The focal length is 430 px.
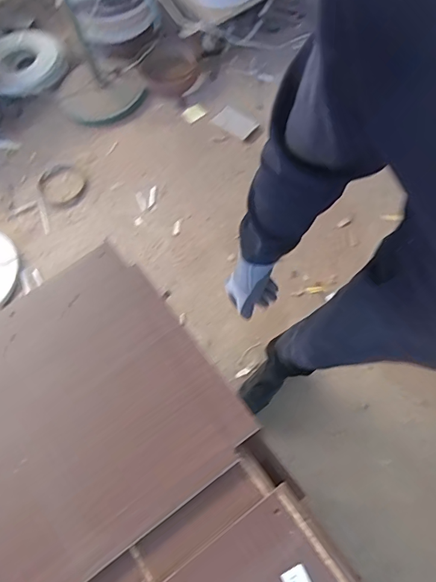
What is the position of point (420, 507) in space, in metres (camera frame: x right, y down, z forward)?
(0.574, 0.613, 1.227)

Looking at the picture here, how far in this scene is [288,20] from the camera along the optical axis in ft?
7.233

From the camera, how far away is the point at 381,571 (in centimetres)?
116.9

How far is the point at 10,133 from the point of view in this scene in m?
1.908

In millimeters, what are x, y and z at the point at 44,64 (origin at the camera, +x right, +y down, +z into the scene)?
(-857, -1115, 2136)

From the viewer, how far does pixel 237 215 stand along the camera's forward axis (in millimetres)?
1672

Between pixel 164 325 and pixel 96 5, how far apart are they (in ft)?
5.951

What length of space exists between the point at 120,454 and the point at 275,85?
5.798 feet

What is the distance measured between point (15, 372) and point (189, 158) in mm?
1156

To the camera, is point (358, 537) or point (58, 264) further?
point (58, 264)

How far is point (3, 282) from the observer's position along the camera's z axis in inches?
62.18

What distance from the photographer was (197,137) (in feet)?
6.183

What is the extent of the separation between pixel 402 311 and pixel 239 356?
0.879 metres

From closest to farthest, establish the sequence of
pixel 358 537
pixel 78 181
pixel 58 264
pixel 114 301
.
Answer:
pixel 114 301, pixel 358 537, pixel 58 264, pixel 78 181

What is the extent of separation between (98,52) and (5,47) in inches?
18.80

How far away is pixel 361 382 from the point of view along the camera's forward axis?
1335mm

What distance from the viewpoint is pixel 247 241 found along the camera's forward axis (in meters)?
0.660

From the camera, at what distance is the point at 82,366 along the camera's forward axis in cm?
102.7

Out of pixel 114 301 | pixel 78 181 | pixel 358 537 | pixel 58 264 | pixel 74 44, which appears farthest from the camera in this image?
pixel 74 44

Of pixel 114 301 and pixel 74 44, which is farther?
pixel 74 44

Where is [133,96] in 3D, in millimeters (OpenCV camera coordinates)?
(-393, -909, 2027)

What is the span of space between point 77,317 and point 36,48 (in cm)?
178.6

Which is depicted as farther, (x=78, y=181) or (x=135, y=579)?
(x=78, y=181)
